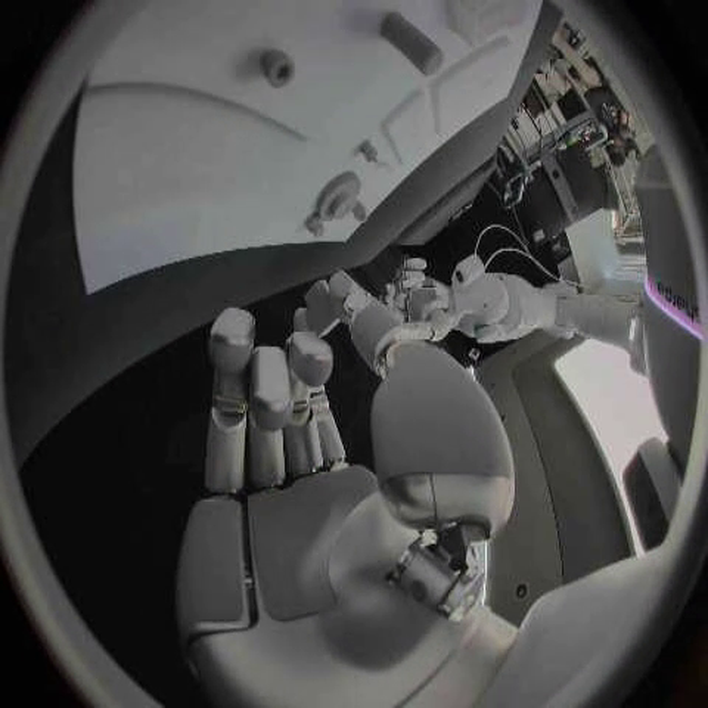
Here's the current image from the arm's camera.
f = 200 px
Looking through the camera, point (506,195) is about 93.0 cm away.
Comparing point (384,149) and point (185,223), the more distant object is point (384,149).
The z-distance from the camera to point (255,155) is 10.1 cm.
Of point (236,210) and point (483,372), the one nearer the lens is point (236,210).
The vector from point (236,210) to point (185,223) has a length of 4.4 cm.
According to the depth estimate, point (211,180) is 9.1 cm from the camera.
